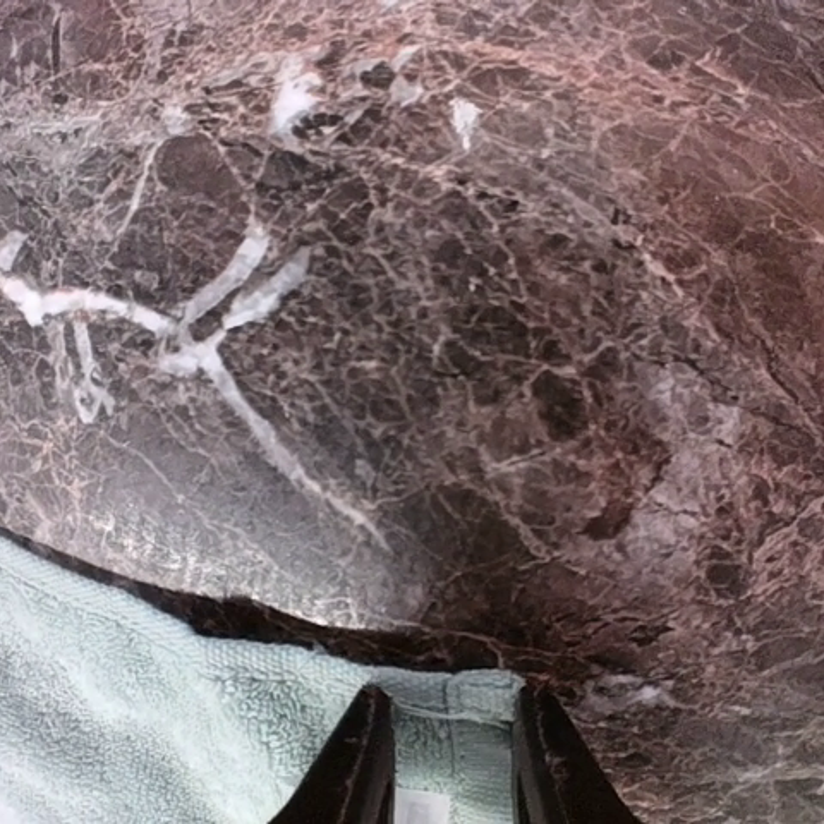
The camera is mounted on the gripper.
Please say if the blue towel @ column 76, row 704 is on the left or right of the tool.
left
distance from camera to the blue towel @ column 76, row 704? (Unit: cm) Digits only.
10.5
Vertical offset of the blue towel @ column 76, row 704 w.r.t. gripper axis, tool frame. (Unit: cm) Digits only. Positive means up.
-1.9
